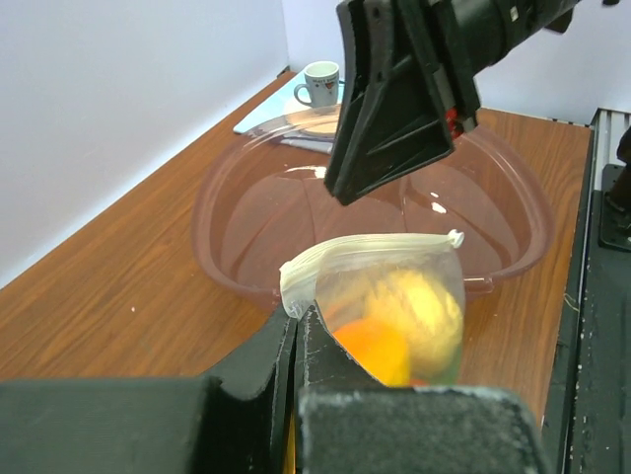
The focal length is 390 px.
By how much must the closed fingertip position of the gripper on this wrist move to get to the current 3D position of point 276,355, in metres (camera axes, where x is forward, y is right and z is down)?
(-0.060, -0.002, 0.002)

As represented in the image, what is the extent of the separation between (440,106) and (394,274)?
10.5 centimetres

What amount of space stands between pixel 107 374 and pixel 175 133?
48.7cm

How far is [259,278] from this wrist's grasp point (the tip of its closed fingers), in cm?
39.3

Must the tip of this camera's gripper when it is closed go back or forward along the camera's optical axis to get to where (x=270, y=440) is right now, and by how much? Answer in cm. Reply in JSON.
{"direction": "back", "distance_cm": 8.9}

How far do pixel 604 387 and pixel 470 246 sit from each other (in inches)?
8.73

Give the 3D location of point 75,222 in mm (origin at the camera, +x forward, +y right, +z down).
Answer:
(630, -408, -29)

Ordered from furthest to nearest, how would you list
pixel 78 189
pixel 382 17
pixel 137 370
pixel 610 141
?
pixel 610 141
pixel 78 189
pixel 137 370
pixel 382 17

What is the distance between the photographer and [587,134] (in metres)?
0.721

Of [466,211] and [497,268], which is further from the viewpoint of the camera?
[466,211]

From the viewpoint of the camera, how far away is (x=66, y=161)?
23.17 inches

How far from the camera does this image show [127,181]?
0.694 m

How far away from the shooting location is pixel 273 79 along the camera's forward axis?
0.997 m

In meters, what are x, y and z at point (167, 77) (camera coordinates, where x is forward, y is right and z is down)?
(0.705, -0.286, -0.300)

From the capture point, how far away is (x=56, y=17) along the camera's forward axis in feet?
1.698

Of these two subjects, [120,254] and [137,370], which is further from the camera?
[120,254]

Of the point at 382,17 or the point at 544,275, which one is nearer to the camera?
the point at 382,17

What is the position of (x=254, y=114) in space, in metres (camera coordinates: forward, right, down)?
(0.832, -0.145, -0.273)

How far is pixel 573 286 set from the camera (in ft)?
1.622

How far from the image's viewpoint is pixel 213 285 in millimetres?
530

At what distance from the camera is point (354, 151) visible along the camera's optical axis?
23.9cm

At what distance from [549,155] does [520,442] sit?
0.782 meters

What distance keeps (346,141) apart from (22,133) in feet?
1.684

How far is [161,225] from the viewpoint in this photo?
62.1cm

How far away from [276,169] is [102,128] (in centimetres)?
29.3

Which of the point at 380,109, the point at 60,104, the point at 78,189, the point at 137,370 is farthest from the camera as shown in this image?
the point at 78,189

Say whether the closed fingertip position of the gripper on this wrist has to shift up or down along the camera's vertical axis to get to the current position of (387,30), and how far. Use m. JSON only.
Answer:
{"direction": "up", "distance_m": 0.135}
